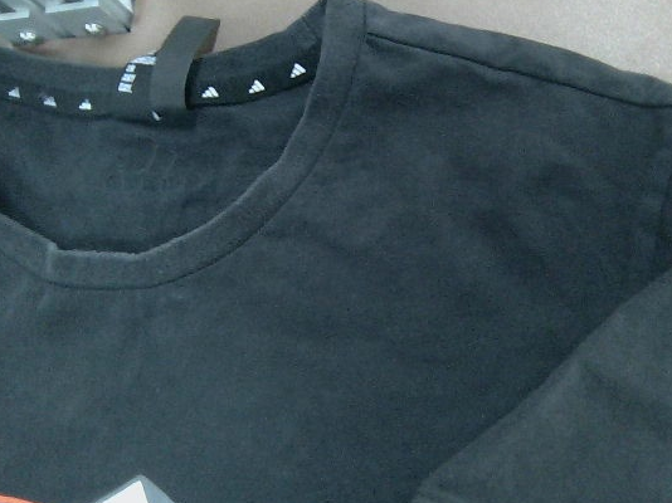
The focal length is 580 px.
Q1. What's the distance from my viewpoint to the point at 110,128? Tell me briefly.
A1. Along the camera's viewing axis, the point at 110,128 is 26.3 cm out.

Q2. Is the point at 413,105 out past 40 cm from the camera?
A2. No

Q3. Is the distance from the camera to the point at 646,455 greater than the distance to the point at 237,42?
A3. No

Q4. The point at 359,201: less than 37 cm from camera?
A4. Yes

